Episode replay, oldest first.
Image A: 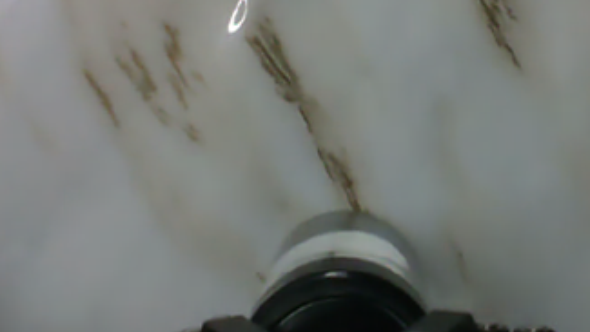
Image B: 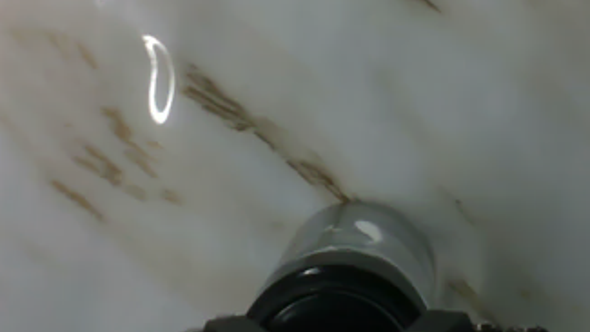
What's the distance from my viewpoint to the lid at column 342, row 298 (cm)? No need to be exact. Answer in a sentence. It's roughly 24 cm from the lens.
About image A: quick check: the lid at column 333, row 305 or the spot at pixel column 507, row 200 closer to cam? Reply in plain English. The lid at column 333, row 305, by the look of it.
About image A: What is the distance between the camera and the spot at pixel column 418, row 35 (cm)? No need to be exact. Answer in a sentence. That's 35 cm.
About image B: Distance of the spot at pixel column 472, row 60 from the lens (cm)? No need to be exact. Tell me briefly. 35 cm or so.
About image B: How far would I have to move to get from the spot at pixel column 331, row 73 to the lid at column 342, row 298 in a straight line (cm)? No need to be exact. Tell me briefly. 14 cm
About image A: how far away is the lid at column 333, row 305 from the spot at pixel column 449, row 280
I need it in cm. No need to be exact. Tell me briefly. Best guess: 13 cm.
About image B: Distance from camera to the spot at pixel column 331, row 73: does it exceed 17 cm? yes
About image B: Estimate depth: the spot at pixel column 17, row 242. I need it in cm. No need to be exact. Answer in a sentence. It's 38 cm away.
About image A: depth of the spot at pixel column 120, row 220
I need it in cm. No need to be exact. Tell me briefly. Maybe 37 cm.
